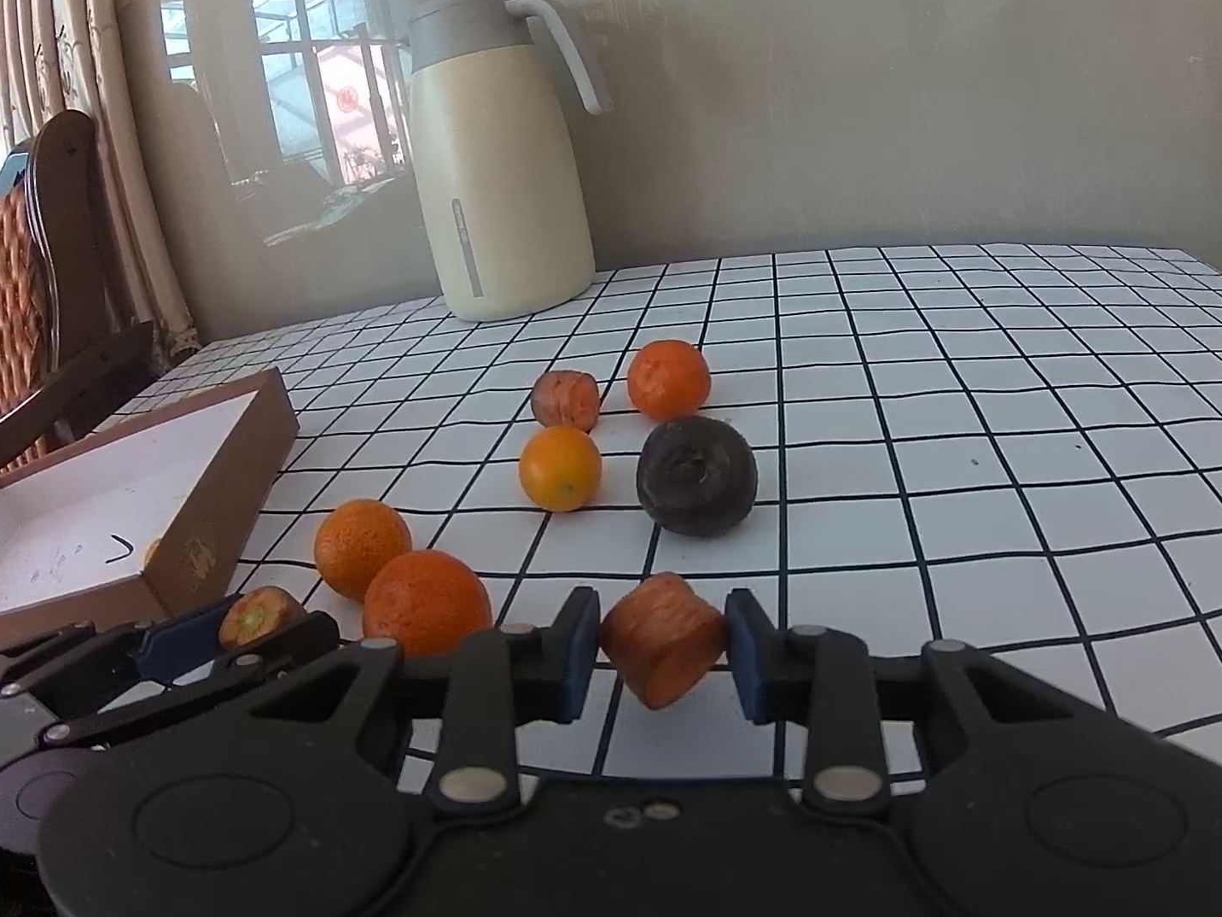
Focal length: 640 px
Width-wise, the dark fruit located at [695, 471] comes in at 4 cm.
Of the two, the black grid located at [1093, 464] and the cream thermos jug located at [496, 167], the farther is the cream thermos jug.
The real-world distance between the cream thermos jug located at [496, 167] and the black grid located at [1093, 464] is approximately 43 cm.
